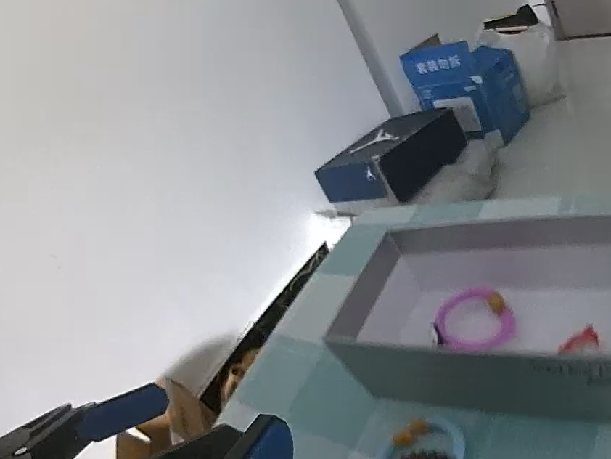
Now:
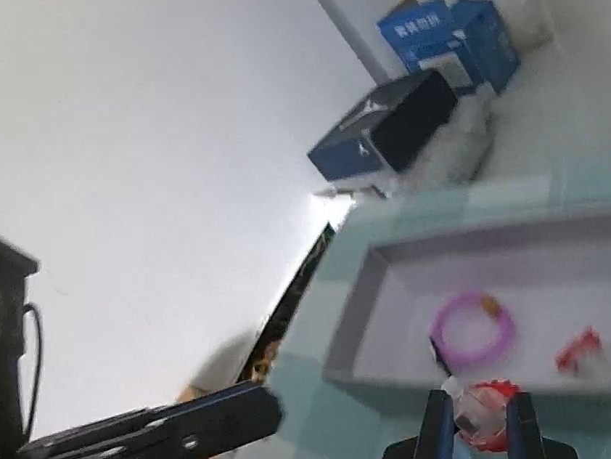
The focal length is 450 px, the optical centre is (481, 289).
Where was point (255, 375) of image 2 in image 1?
[233, 376]
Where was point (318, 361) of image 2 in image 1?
[315, 341]
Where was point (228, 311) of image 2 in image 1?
[213, 311]
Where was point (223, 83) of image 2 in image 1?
[247, 86]
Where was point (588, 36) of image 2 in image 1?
[600, 99]
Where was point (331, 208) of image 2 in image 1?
[329, 229]
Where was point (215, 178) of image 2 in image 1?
[223, 177]
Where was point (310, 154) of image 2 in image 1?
[317, 172]
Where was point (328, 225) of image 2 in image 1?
[323, 245]
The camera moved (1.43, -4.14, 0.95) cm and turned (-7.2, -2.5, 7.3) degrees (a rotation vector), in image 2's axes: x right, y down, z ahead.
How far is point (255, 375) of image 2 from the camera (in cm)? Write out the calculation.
Same point in image 1: (233, 376)
Lens distortion: too large to triangulate
Depth by eye ≈ 86.9 cm
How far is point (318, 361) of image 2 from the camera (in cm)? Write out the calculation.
Same point in image 1: (315, 341)
Lens distortion: too large to triangulate
Depth by eye ≈ 34.2 cm
